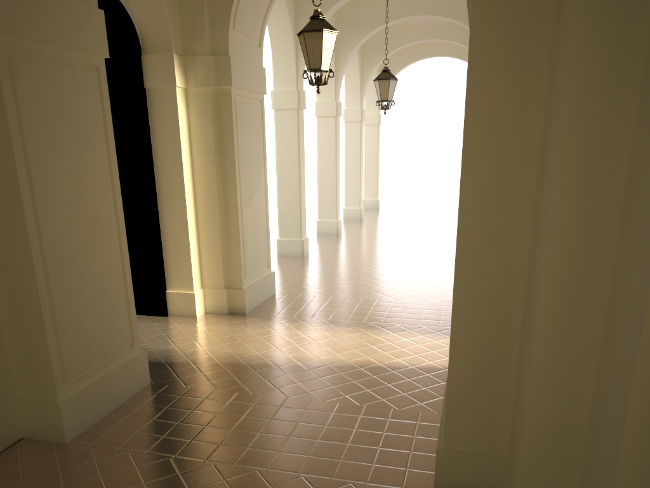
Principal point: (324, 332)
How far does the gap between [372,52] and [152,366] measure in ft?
54.3

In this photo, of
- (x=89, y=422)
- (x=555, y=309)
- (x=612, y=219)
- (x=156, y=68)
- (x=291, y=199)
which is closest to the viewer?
(x=612, y=219)

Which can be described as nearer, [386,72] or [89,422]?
[89,422]

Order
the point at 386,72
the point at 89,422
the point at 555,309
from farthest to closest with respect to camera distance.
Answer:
the point at 386,72, the point at 89,422, the point at 555,309

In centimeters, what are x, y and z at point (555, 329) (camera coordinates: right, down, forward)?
(122, -2, 293)

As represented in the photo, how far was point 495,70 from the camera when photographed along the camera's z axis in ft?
11.5

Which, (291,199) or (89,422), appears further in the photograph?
(291,199)

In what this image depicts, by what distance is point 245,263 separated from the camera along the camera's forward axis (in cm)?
944

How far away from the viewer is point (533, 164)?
11.9 feet

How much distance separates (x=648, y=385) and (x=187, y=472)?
3.81 m

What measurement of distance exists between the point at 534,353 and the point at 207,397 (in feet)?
13.7

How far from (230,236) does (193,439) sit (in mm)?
4588

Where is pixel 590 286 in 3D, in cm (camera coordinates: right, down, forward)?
(135, -23, 283)

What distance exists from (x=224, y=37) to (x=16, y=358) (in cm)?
566

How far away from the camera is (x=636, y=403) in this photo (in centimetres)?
220

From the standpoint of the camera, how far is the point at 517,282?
3876 mm

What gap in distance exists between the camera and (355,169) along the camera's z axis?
68.7 ft

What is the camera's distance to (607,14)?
2.46 metres

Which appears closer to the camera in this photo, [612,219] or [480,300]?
[612,219]

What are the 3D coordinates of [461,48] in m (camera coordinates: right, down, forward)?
(5.46, -11.34, 22.20)

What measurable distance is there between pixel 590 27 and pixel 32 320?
4.82 m

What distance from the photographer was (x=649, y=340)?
2.11 metres

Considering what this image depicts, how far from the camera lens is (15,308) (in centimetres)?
509
